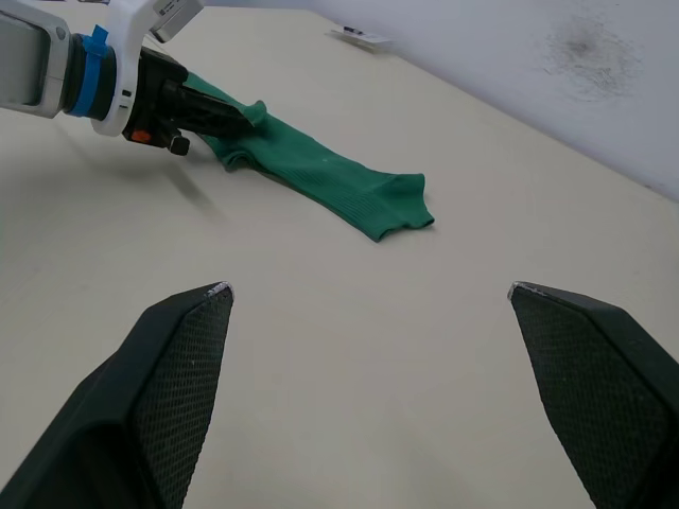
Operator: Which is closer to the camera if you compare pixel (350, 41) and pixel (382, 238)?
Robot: Pixel (382, 238)
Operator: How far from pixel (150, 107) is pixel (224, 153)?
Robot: Around 3.2 inches
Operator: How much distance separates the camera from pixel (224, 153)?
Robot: Around 15.0 inches
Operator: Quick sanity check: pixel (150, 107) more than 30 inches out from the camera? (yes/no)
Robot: No
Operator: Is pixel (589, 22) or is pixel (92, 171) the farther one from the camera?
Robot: Pixel (589, 22)
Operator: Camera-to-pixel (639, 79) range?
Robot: Around 24.2 inches
